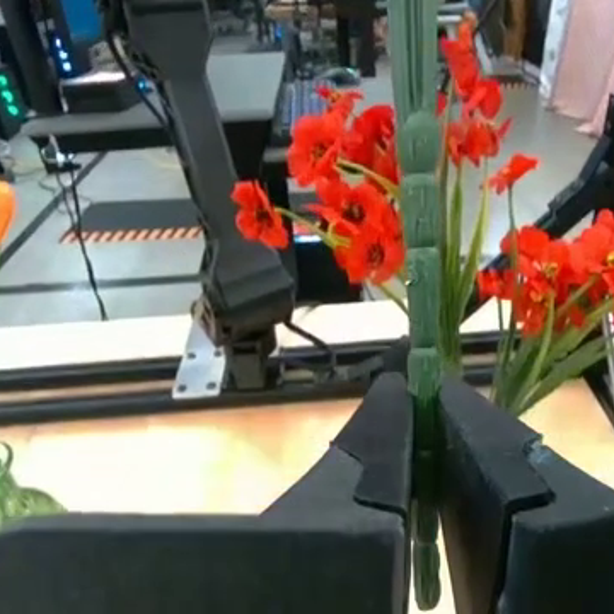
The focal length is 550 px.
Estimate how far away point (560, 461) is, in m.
0.070
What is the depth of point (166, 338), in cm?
68.7
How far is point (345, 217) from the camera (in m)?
0.254
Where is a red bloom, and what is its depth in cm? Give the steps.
Position in the image: (258, 220)
Edge pixels: (239, 182), (271, 246)
Apparent size = √((271 - 239)² + (246 - 182)²) = 72 px
Actual size ≈ 3.6 cm
Distance from the camera = focal length · actual size / apparent size = 550 · 3.6 / 72 = 27.5 cm
